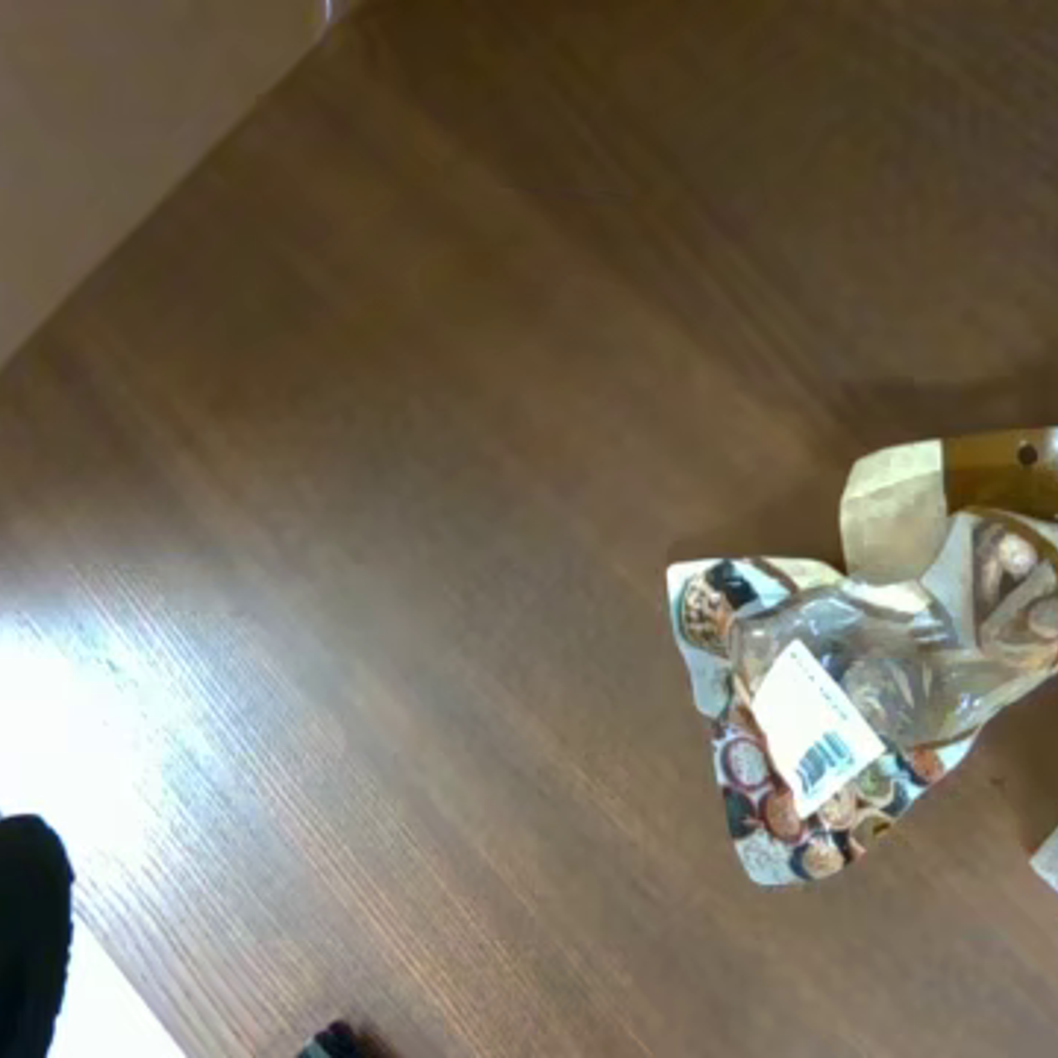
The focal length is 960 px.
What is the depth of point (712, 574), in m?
0.40
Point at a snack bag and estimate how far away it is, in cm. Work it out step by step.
Position in the image: (1021, 530)
Endpoints: (878, 454), (1015, 697)
Apparent size = √((1015 - 878)² + (697 - 454)²) = 279 px
True size ≈ 10.6 cm
Depth = focal length × true size / apparent size = 960 × 10.6 / 279 = 36.5 cm
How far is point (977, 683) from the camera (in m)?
0.33
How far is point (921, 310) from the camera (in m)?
0.42
